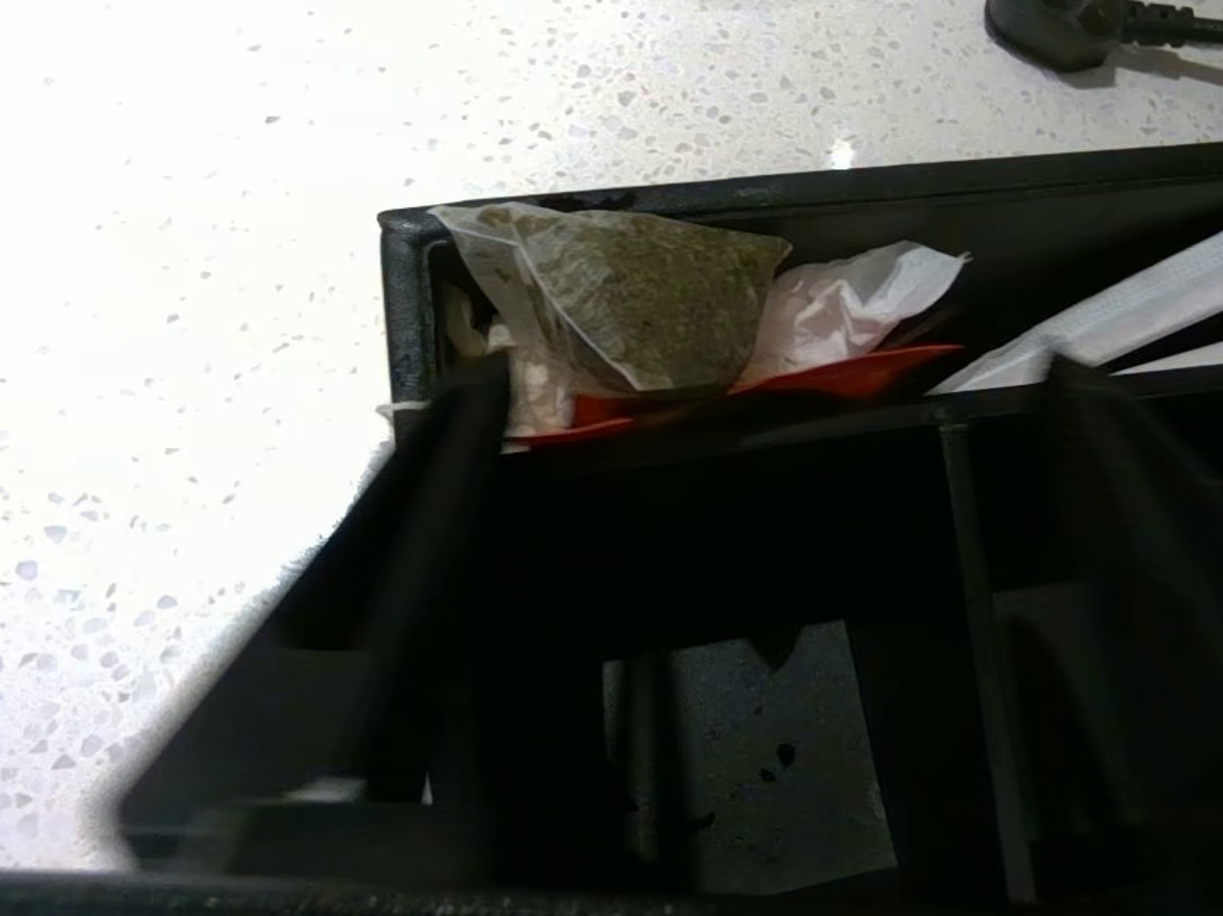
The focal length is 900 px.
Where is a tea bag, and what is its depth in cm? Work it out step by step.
Position in the image: (626, 290)
Edge pixels: (596, 393), (611, 212)
Apparent span = √((611 - 596)² + (393 - 212)²) = 182 px
True span ≈ 2.5 cm
Distance = focal length · true span / apparent span = 900 · 2.5 / 182 = 12.4 cm
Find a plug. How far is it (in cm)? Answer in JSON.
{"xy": [1056, 7], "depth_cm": 26.0}
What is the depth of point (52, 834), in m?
0.176
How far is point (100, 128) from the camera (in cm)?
22.2
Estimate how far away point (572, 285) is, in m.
0.116
